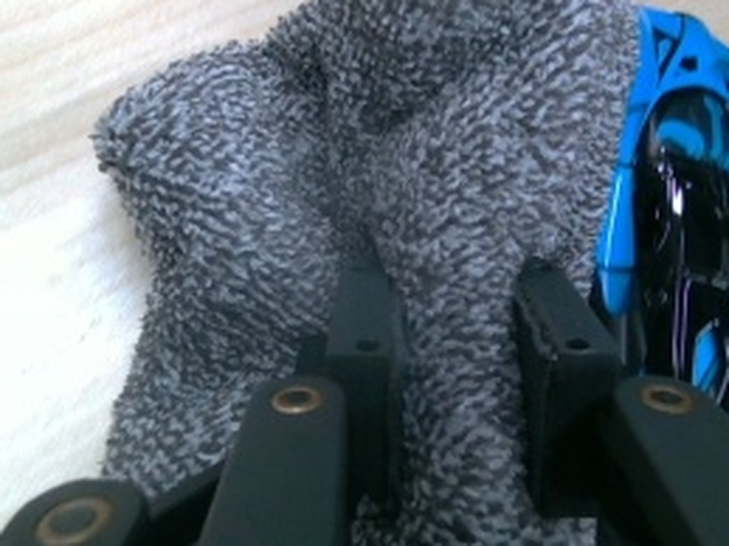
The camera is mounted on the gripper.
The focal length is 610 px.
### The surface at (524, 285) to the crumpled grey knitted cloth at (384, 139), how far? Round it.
3 centimetres

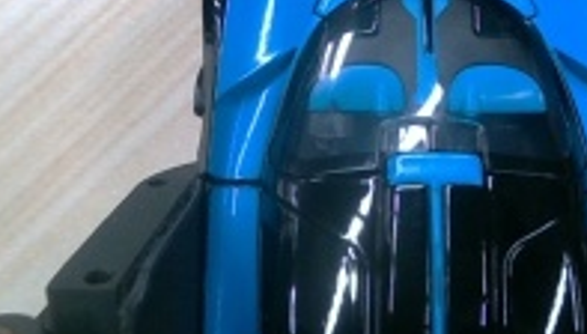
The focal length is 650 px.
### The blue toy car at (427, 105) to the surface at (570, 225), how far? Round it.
2 centimetres

